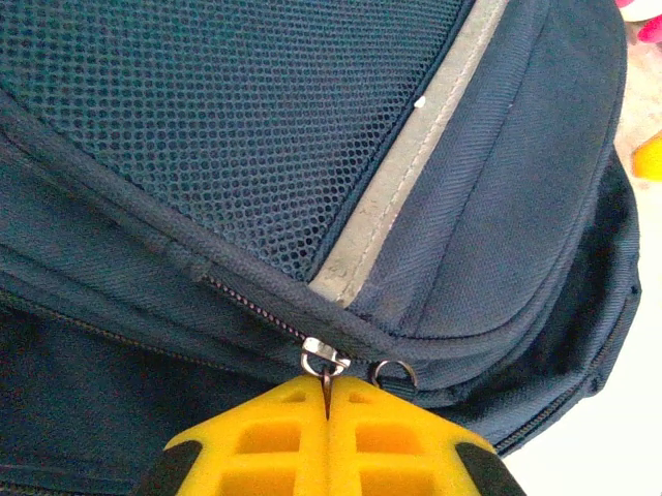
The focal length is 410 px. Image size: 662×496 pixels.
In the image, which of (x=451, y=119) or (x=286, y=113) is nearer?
(x=286, y=113)

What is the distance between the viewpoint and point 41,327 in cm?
11.7

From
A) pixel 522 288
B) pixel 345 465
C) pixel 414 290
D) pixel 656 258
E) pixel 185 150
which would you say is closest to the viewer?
pixel 345 465

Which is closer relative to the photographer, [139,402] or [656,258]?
[139,402]

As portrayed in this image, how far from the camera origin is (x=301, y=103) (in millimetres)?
94

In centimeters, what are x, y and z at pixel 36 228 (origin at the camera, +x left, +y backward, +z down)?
(5.9, -8.3, -0.5)

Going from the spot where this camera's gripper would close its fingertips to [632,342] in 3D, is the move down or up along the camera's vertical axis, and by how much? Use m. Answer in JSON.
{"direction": "down", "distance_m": 0.027}

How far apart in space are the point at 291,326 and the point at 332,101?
0.178ft

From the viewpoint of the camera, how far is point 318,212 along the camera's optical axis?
0.088m

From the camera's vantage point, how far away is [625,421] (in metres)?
0.243

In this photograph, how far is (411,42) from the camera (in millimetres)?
115

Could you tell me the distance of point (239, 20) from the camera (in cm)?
9.1

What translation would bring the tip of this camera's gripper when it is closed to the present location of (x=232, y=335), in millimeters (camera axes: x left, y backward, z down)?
(23, -5, -14)

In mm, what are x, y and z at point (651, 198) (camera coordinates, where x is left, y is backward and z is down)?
(-275, -338, -44)

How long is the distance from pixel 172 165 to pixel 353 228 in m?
0.040

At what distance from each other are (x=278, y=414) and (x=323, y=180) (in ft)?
0.163

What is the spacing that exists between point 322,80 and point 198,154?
1.51 inches

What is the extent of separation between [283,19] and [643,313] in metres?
0.316

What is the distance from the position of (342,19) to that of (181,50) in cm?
4.6

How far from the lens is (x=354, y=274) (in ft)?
0.288

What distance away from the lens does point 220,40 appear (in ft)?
0.289

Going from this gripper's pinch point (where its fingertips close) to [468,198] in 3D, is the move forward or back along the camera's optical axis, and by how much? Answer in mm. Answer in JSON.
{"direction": "forward", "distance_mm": 23}

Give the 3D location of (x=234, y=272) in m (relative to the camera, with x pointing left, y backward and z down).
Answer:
(0.017, -0.076, 0.004)

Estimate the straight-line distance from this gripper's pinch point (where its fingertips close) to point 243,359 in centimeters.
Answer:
2.9

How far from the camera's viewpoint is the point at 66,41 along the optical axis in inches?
2.87

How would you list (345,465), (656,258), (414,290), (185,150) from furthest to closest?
(656,258), (414,290), (185,150), (345,465)
